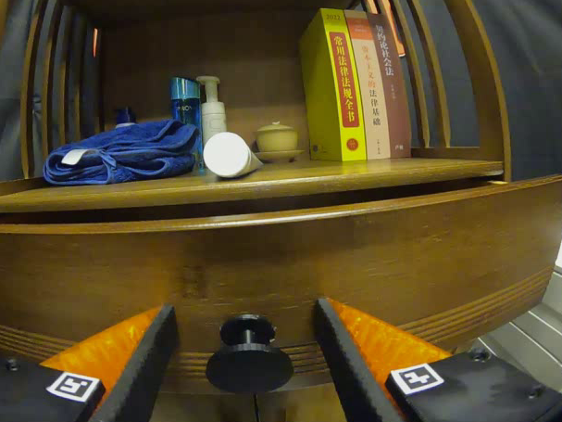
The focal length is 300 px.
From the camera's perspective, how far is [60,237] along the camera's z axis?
139 mm

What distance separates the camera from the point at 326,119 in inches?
18.69

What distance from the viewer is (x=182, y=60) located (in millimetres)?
525

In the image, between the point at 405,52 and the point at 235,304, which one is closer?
the point at 235,304

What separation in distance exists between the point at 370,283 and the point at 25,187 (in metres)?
0.400

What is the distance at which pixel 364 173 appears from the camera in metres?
0.242

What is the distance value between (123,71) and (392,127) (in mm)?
541

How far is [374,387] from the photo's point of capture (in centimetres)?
7.8

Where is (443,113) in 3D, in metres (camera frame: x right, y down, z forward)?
(0.223, -0.141, 0.345)

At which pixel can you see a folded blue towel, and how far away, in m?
[121, 153], 0.297 m

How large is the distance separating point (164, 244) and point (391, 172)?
0.192m

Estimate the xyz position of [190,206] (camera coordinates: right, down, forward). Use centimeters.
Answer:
(-7.1, -0.4, 23.0)

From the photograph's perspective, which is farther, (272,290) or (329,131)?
(329,131)

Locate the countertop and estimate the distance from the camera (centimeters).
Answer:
(245, 183), 23.2 centimeters

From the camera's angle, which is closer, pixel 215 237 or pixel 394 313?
pixel 215 237

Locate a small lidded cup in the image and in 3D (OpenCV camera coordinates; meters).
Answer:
(277, 139), at (-0.005, -0.141, 0.511)

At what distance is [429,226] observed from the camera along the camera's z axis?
0.559ft

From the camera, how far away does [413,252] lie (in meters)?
0.172

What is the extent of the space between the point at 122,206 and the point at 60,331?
125 millimetres

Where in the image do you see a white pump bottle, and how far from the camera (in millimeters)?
(213, 107), 512 millimeters

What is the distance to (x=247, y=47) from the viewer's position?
0.537 meters
